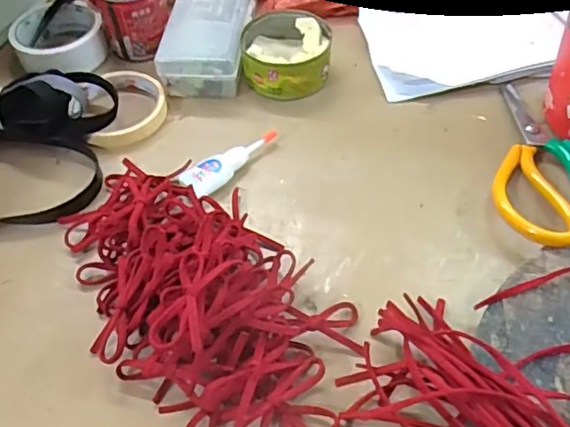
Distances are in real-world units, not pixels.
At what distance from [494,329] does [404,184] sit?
0.459 feet

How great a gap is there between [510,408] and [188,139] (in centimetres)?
33.0

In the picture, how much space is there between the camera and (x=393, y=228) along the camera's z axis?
0.433 m

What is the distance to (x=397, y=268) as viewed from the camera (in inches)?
16.25

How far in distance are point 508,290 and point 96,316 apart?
27.8 centimetres

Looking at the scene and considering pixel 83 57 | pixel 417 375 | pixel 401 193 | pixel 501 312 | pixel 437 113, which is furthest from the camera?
pixel 83 57

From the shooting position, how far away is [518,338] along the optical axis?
362mm

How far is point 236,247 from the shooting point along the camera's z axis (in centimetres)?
38.9

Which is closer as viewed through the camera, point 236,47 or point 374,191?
point 374,191

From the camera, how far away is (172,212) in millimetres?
435

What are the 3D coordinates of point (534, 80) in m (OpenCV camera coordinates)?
(0.224, -0.119, 0.521)

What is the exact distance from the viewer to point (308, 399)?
361 millimetres

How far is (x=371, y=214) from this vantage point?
443 millimetres

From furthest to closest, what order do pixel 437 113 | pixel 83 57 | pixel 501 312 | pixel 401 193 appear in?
pixel 83 57 → pixel 437 113 → pixel 401 193 → pixel 501 312

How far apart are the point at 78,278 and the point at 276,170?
0.175m

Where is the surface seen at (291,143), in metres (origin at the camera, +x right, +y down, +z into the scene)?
(0.006, -0.060, 0.497)

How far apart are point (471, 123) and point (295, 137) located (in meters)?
0.151

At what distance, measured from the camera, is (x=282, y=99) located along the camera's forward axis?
52.9 centimetres

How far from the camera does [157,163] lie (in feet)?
1.607

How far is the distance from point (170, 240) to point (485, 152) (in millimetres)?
263

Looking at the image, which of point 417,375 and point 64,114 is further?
point 64,114

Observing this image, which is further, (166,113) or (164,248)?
(166,113)

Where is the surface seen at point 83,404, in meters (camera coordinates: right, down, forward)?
(-0.127, 0.120, 0.364)
